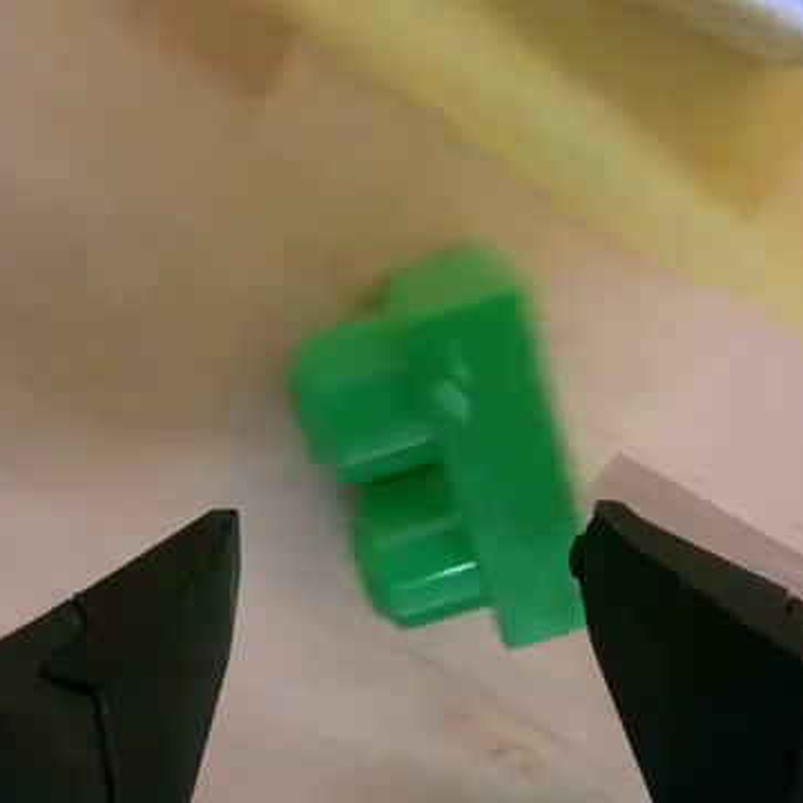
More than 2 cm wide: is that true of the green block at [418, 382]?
Yes
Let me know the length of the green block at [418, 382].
5.8 cm
